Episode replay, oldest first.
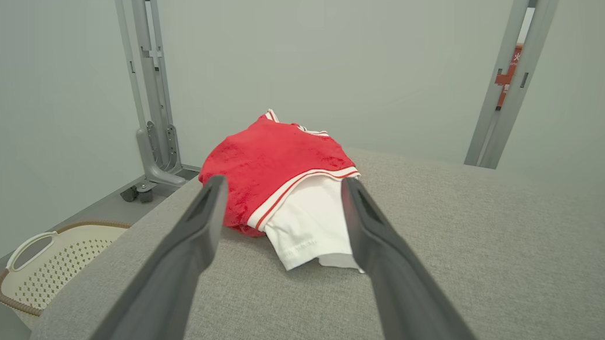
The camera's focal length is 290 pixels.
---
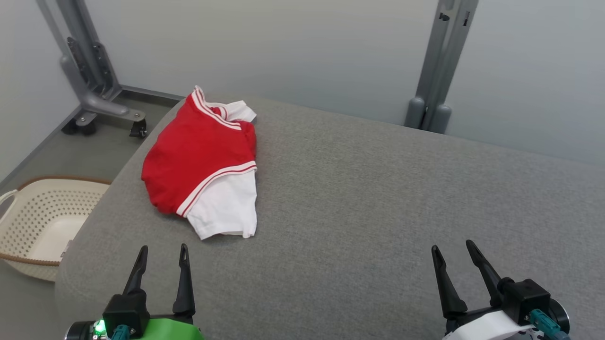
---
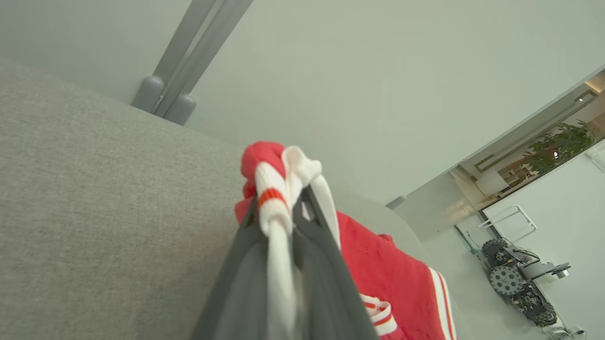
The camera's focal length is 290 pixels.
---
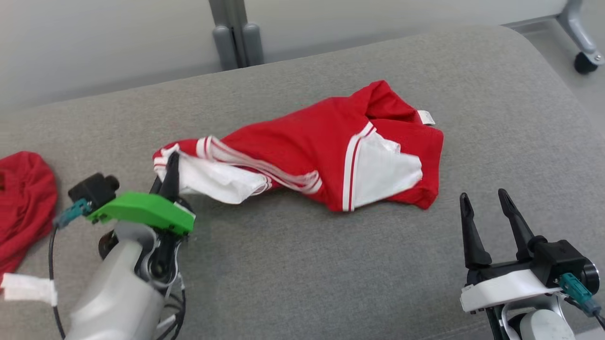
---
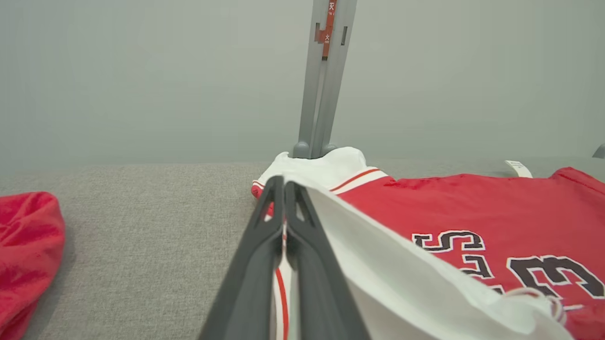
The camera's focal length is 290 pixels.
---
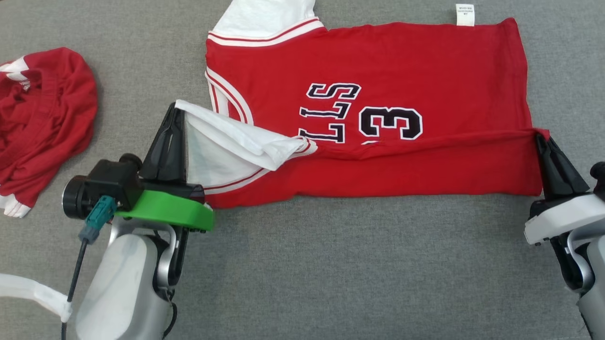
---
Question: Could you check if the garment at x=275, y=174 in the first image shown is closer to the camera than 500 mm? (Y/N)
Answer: Y

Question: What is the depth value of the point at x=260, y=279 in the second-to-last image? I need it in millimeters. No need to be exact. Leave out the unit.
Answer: 66

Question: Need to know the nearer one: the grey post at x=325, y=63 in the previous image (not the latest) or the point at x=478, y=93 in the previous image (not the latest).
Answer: grey post at x=325, y=63 in the previous image (not the latest)

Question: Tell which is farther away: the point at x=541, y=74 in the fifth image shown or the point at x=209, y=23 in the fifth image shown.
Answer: point at x=541, y=74 in the fifth image shown

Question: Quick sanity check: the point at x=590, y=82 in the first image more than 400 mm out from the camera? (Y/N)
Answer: Y

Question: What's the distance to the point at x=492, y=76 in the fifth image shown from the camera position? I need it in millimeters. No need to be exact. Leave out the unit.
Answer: 703

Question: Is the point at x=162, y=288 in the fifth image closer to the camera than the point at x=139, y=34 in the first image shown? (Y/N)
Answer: Y

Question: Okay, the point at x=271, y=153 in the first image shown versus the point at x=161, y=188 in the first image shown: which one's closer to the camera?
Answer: point at x=271, y=153 in the first image shown

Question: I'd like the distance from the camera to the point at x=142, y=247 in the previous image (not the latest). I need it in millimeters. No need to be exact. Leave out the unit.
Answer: 218

